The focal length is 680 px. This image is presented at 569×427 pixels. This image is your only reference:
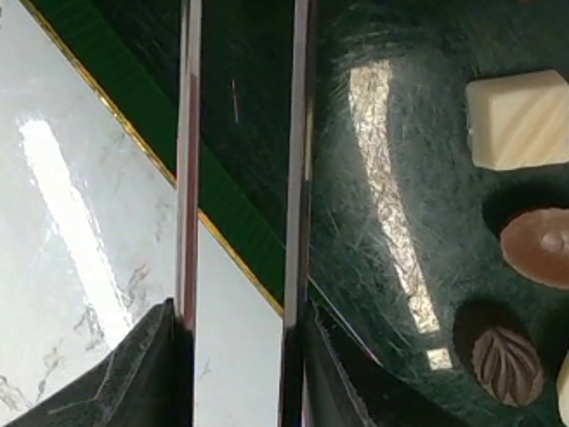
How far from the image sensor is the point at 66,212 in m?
0.226

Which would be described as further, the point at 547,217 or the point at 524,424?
the point at 524,424

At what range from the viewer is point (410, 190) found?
0.727 ft

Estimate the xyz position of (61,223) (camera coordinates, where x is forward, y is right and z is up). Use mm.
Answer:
(227, -76, -3)

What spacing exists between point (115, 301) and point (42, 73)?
0.266 feet

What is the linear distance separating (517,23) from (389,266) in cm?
8.5

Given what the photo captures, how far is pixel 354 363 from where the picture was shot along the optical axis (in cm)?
10.8

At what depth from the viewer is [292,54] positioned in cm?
20.2

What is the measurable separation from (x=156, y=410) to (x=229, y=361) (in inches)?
5.54

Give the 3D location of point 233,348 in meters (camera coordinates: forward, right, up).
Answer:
(0.242, -0.019, -0.048)

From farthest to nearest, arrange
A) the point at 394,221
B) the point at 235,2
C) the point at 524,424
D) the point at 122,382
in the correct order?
the point at 524,424, the point at 394,221, the point at 235,2, the point at 122,382

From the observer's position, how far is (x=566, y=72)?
211 mm

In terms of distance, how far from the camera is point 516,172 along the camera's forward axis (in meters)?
0.220

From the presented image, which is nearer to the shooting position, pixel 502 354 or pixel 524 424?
pixel 502 354

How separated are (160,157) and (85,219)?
0.154 ft

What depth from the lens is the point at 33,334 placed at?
24.0 cm

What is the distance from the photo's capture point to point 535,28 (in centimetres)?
20.6

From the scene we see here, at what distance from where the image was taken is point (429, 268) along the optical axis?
230mm

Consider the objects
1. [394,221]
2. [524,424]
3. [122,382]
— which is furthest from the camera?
[524,424]

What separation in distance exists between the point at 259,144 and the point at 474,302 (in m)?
0.091

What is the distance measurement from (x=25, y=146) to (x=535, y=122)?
158 millimetres

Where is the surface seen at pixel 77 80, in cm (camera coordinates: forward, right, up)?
(21.3, -6.6, 4.2)

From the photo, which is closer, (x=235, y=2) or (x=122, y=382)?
(x=122, y=382)
